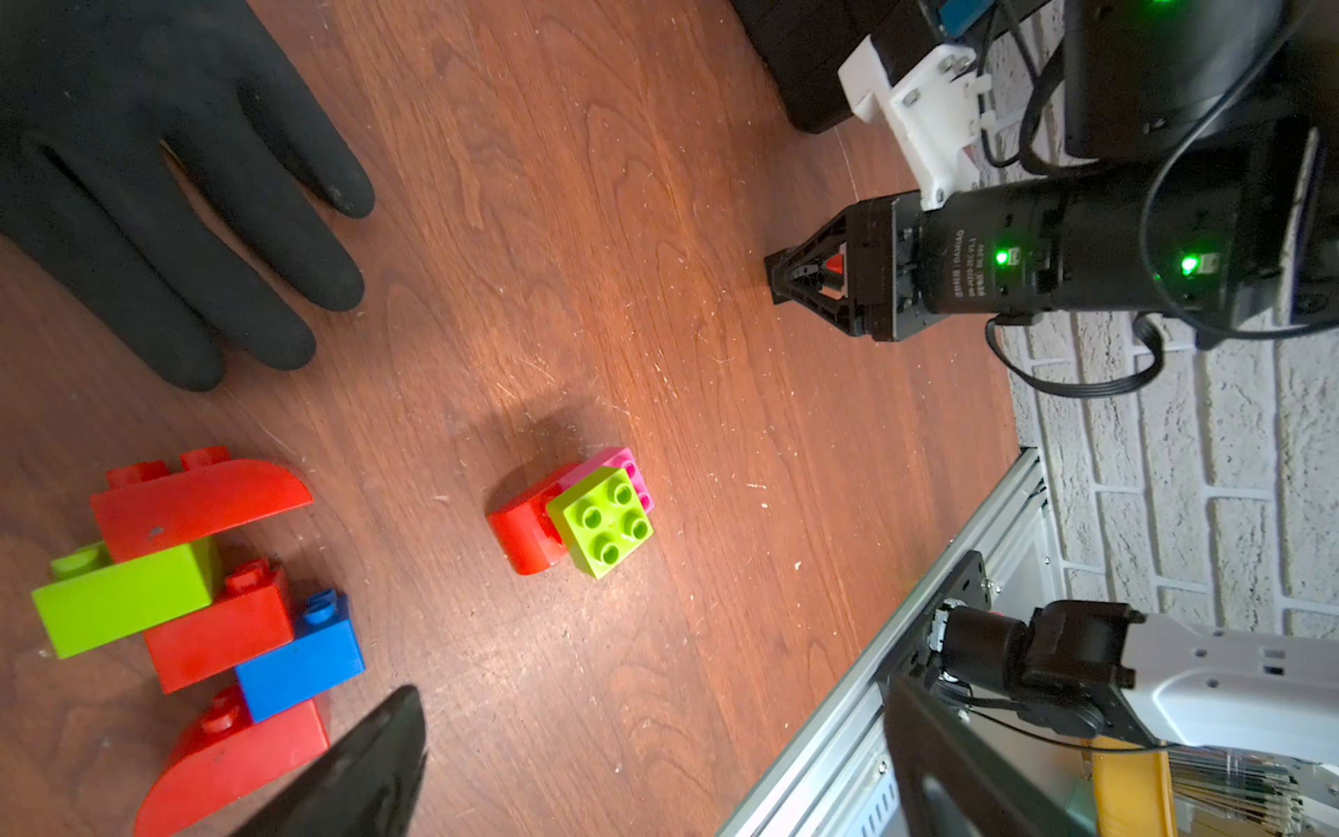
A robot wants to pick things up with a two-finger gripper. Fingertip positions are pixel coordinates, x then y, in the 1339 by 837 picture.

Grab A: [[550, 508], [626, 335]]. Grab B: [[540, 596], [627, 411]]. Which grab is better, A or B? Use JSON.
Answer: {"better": "B", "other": "finger_hits_object"}

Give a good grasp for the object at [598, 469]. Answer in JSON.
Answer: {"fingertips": [[546, 433], [621, 579]]}

